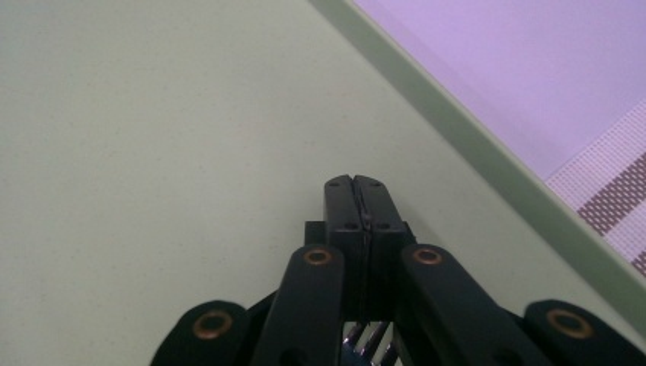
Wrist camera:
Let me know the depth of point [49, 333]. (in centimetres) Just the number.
11.9
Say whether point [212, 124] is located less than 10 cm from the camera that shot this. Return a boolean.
false
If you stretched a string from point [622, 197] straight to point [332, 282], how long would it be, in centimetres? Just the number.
12.3
